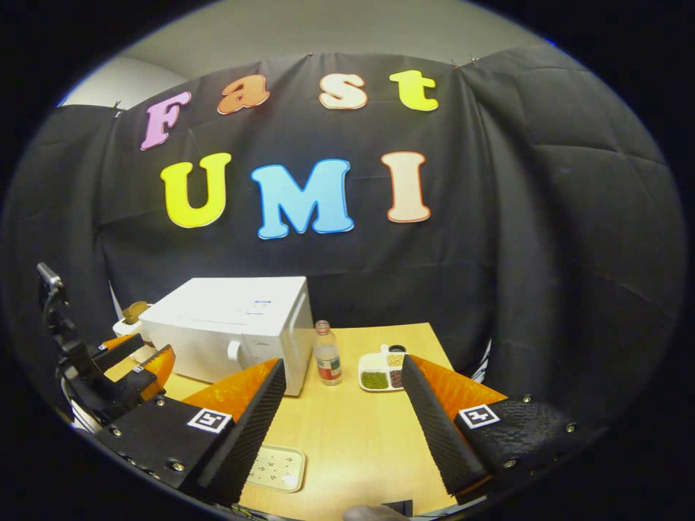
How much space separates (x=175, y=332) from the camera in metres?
0.399

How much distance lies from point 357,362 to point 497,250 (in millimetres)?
606

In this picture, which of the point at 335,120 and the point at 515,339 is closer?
the point at 515,339

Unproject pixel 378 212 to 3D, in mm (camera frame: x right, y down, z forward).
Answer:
(113, -196, 811)

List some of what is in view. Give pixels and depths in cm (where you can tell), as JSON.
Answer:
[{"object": "door handle", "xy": [232, 352], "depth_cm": 37.6}, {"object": "table", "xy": [347, 449]}]

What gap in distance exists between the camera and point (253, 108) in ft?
2.174

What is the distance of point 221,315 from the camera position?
1.448 ft

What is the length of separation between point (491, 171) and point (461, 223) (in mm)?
260

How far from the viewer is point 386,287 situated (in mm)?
861

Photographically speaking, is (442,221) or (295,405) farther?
(442,221)

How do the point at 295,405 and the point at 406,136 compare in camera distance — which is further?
the point at 406,136

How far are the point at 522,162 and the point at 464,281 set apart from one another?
0.557m

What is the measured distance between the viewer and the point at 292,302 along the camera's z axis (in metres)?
0.511

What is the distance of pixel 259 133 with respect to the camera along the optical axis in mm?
698

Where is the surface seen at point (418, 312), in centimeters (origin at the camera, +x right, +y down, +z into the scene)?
(28.6, 23.6, 87.6)

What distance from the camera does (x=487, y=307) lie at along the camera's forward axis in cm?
82.8

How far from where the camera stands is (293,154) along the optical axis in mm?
736

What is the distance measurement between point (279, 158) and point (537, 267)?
3.073 ft
